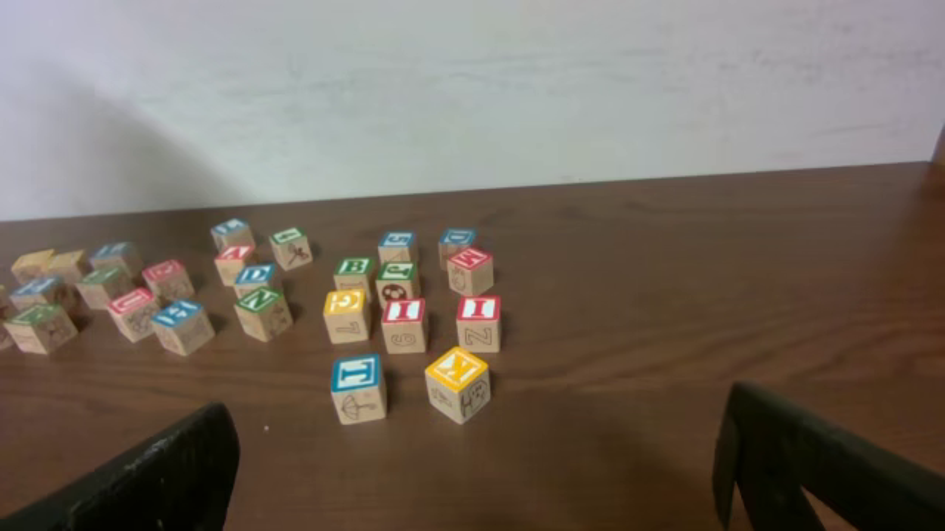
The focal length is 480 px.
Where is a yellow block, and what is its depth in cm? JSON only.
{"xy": [458, 368], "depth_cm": 30.4}
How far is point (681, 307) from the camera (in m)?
0.389
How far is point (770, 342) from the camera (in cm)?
34.6
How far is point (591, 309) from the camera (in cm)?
39.6
